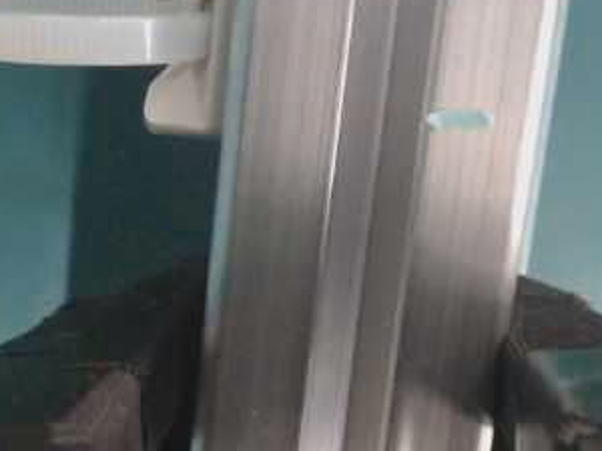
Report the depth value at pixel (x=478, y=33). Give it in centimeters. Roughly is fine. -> 12 centimeters
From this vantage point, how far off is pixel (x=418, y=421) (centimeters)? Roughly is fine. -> 12 centimeters
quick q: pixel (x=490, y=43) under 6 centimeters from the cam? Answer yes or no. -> no
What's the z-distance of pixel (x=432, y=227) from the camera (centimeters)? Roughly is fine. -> 12 centimeters
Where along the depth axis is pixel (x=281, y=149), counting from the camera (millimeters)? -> 117 millimeters
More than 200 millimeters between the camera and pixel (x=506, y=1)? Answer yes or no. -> no
